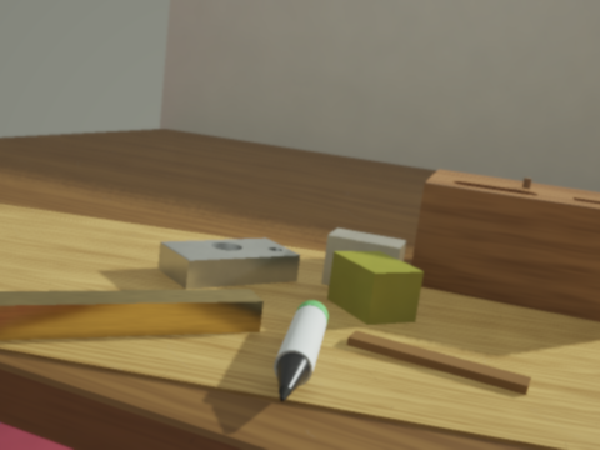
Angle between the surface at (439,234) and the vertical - 0 deg
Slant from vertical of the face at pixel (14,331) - 0 deg
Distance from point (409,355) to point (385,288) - 5.6 centimeters
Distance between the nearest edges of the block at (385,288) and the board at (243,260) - 3.6 centimeters
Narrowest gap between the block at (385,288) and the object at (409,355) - 2.5 centimeters
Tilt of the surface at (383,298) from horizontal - 90 deg
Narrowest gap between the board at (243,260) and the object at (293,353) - 7.3 centimeters
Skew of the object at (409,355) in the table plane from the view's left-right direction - 24 deg
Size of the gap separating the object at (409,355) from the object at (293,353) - 1.2 centimeters
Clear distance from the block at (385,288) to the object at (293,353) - 3.2 centimeters
